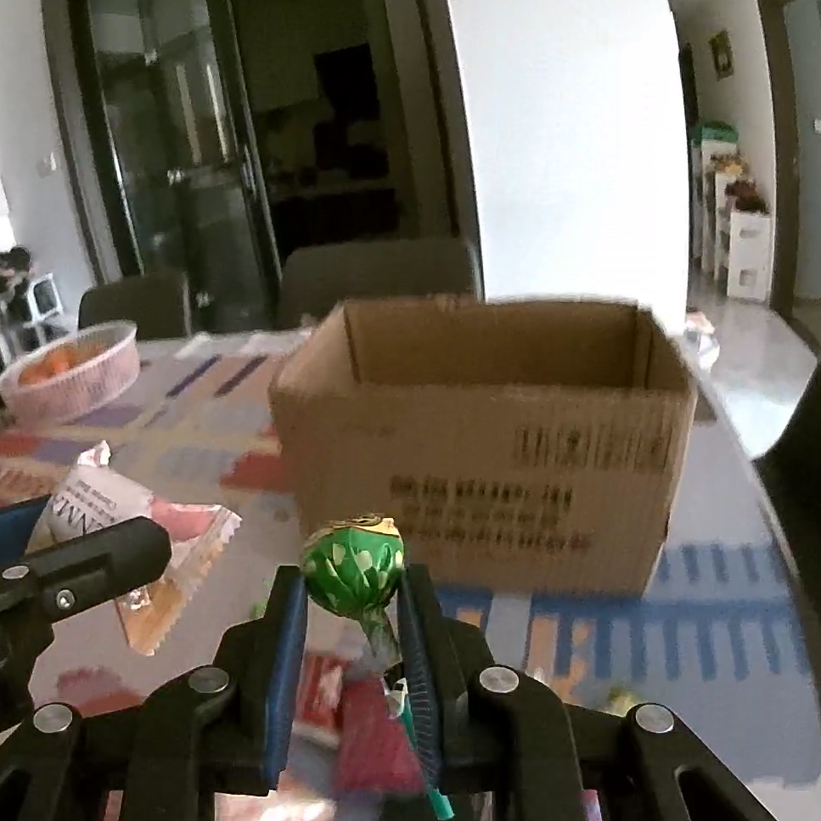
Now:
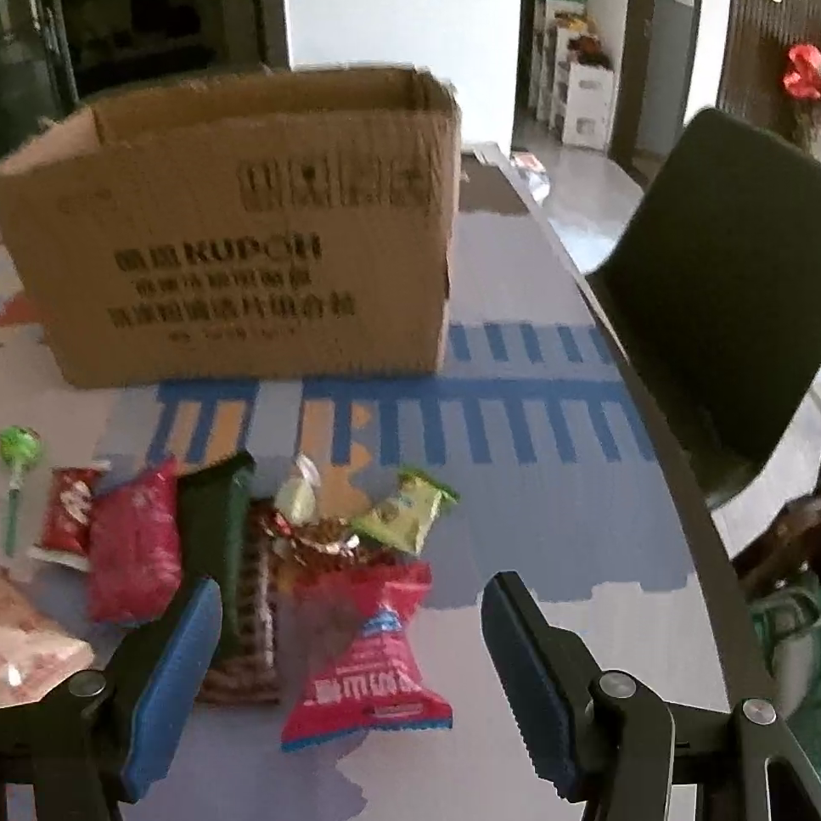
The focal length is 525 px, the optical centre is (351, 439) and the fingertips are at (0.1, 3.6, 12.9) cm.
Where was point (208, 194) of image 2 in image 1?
[485, 446]
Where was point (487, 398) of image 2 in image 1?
[683, 619]
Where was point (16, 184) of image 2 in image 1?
[300, 402]
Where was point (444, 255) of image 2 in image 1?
[668, 508]
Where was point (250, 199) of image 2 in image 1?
[521, 456]
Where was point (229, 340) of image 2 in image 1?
[475, 559]
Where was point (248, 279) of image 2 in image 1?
[506, 517]
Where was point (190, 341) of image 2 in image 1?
[440, 555]
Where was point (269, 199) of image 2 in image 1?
[537, 457]
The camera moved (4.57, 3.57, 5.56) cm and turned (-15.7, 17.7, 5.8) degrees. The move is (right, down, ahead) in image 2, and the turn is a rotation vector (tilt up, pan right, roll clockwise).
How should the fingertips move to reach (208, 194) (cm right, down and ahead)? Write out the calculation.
Match in image 1: (485, 446)
Lens distortion: too large to triangulate
Depth ≈ 20.7 cm
Right of the camera ≈ -6.3 cm
Down from the camera ≈ -10.8 cm
Offset = (right, down, depth) − fingertips = (-6.3, -10.8, 20.7) − (0.1, 3.6, 12.9) = (-6.4, -14.4, 7.8) cm
Is that point where the fingertips would close? no
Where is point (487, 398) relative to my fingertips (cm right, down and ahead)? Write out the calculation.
Match in image 1: (683, 619)
Lens distortion: too large to triangulate
Depth ≈ 28.3 cm
Right of the camera ≈ 7.5 cm
Down from the camera ≈ -2.3 cm
Offset = (right, down, depth) − fingertips = (7.5, -2.3, 28.3) − (0.1, 3.6, 12.9) = (7.4, -5.9, 15.4) cm
Is that point where the fingertips would close? no
